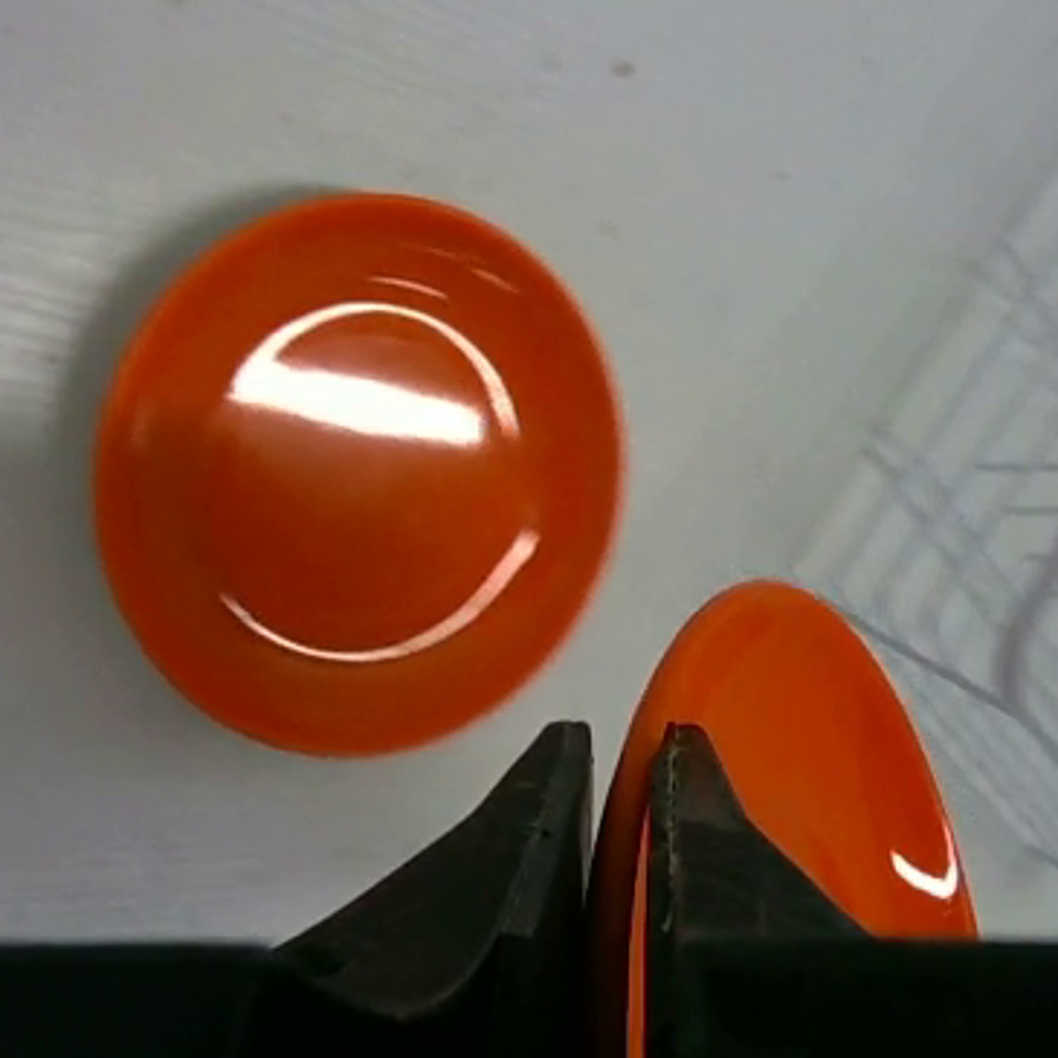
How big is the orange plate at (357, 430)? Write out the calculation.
Real size ≈ 14.6 cm
Edges: (359, 195), (359, 752)
Size in pixels = 752 − 195 = 557 px
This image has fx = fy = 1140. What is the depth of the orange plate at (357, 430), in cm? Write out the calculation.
Distance = focal length × real size / size in pixels = 1140 × 14.6 / 557 = 29.9 cm
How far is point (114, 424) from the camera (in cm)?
26.3
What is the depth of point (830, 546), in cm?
43.7
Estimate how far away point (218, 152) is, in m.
0.271
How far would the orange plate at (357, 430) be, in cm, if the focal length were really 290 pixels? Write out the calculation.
Distance = focal length × real size / size in pixels = 290 × 14.6 / 557 = 7.6 cm
